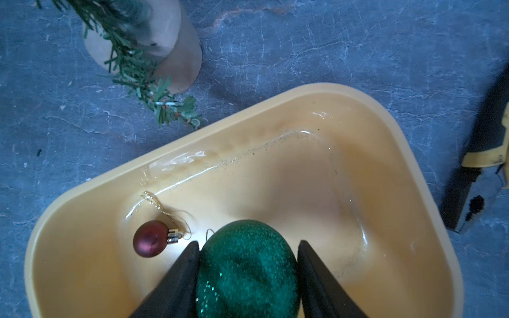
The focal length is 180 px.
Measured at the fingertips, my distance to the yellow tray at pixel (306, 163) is 97 mm.
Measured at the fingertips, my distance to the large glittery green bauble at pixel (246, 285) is 25 mm.
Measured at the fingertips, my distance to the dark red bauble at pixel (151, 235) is 102 mm.
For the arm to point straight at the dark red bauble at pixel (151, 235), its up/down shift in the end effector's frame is 37 mm down.
